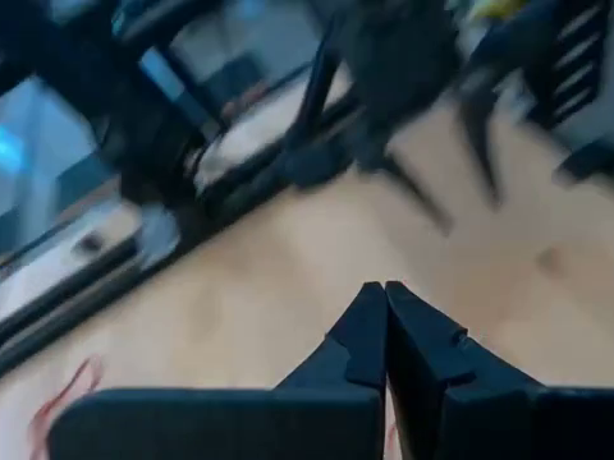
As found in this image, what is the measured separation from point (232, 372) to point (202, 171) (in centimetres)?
26.4

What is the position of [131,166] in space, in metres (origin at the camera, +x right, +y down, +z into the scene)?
(-0.173, -0.063, 0.431)

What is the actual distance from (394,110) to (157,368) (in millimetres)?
358

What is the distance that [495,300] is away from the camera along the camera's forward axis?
1.040ft

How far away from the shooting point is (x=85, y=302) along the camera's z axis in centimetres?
54.3

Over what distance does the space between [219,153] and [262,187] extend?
0.092m

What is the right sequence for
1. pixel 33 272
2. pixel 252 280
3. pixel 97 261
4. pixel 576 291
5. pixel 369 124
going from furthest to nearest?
1. pixel 33 272
2. pixel 97 261
3. pixel 252 280
4. pixel 576 291
5. pixel 369 124

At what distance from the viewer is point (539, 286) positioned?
1.006 ft

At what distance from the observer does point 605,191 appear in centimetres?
32.0

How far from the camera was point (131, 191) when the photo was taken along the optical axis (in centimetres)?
45.8

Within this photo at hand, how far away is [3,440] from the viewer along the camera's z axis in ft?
1.620

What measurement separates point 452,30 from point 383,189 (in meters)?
0.221

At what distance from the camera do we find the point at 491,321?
1.018 ft

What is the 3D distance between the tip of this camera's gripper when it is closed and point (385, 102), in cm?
16.7

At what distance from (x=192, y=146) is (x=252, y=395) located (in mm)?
459

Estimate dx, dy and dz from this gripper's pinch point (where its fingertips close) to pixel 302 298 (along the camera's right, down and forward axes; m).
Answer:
(-0.025, 0.046, 0.297)

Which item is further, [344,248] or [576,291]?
[344,248]

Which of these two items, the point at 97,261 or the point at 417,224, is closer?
the point at 417,224

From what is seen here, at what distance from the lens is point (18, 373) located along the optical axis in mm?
544

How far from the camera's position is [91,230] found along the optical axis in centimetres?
61.6

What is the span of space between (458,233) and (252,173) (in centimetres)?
25.9

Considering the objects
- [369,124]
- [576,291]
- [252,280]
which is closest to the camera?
[369,124]

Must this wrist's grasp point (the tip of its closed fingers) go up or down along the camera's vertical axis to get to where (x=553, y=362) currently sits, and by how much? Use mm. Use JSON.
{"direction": "down", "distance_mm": 74}

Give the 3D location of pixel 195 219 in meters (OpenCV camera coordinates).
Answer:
(-0.131, -0.013, 0.507)

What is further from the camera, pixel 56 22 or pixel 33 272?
pixel 33 272

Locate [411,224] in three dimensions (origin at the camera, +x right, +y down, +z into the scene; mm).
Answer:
(101, -6, 392)

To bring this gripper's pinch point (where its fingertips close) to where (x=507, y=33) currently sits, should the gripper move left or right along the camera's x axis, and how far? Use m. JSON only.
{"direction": "right", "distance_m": 0.092}
